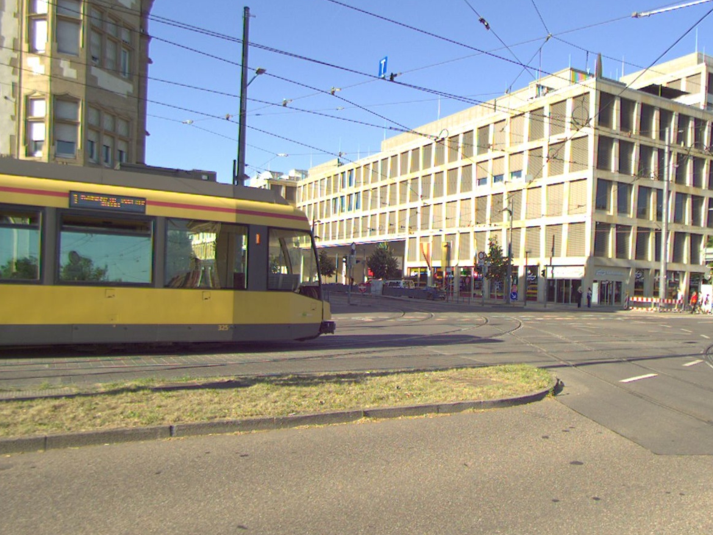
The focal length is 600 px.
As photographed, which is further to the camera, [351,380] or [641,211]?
[641,211]

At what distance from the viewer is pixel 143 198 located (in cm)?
1127

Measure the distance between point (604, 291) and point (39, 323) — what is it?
6167cm

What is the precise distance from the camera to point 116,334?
10992 mm

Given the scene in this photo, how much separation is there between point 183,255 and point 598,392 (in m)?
7.70

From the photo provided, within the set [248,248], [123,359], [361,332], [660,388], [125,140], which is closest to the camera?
[660,388]

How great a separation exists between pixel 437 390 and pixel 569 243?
50242mm

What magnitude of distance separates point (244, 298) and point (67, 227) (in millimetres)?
3350

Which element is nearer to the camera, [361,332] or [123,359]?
[123,359]

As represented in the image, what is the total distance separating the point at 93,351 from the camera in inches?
426

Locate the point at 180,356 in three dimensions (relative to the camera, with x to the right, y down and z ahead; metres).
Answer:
(-3.10, 1.52, 10.74)

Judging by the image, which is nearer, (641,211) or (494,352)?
(494,352)

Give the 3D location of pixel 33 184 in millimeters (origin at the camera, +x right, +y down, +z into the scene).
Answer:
(-5441, -1335, 10461)

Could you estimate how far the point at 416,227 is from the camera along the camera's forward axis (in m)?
76.5

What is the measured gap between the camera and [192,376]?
25.9 feet

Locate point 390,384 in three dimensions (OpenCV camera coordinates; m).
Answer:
(0.45, 1.48, 7.83)

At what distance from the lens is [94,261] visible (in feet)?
35.7

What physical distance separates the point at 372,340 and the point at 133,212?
6.03 meters

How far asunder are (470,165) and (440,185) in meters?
5.90

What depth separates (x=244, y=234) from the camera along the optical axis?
14.5m

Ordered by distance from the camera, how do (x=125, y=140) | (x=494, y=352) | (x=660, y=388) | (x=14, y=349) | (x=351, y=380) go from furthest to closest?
(x=125, y=140) → (x=494, y=352) → (x=14, y=349) → (x=660, y=388) → (x=351, y=380)

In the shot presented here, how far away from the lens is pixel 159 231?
11.4 metres

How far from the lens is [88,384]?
286 inches
